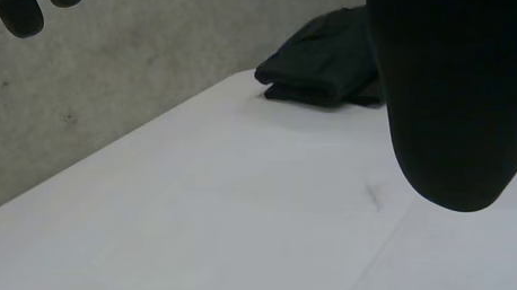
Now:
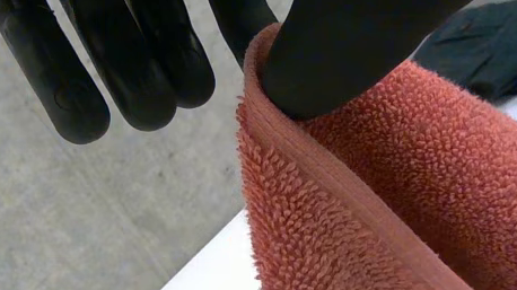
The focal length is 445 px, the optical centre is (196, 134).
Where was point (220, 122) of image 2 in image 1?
[74, 64]
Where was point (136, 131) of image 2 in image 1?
out of view
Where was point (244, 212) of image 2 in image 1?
[76, 167]
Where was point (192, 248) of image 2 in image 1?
[6, 194]
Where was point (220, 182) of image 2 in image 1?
[58, 128]
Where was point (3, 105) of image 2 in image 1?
out of view
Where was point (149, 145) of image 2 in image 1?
out of view
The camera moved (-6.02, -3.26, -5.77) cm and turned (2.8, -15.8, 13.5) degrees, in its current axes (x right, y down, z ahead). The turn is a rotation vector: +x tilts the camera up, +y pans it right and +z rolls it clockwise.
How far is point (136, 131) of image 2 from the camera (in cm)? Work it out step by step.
Same point in image 1: out of view, so can't triangulate
Depth ≈ 76.4 cm
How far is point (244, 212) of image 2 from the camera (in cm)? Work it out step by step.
Same point in image 1: (76, 167)
Lens distortion: small
Without the rotation = (76, 167) rotated by (-2.8, 15.8, -13.5) degrees = (213, 200)
Parallax in x = 213 − 244 = -31 px
Pixels from centre = 213 − 196 = 17 px
Depth = (focal length × move right − pixels from centre × move ahead) / parallax = (445 × (-6.02) − 17 × (-5.77)) / (-31) = (-2678.9 − (-98.09)) / (-31) = -2580.81 / (-31) = 83.3 cm
